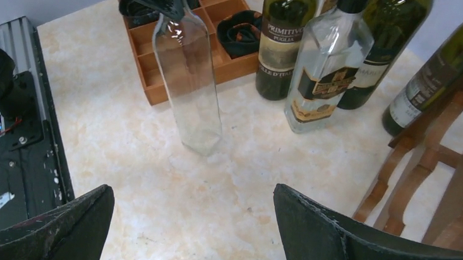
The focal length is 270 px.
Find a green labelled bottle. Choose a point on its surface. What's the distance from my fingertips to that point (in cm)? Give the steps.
Where the fingertips would meet: pixel (193, 191), depth ~ 14.9 cm
Green labelled bottle: pixel (445, 66), depth ~ 33.4 cm
Forward = object depth - fingertip depth = 33.4 - 14.9 = 18.5 cm
Right of the fingertips ~ 30.6 cm
Down from the fingertips ~ -12.8 cm
Total distance = sqrt(forward**2 + right**2 + down**2) = sqrt(18.5**2 + 30.6**2 + (-12.8)**2) = 38.0 cm
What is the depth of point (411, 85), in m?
0.390
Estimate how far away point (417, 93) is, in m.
0.381
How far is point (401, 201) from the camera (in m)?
0.292
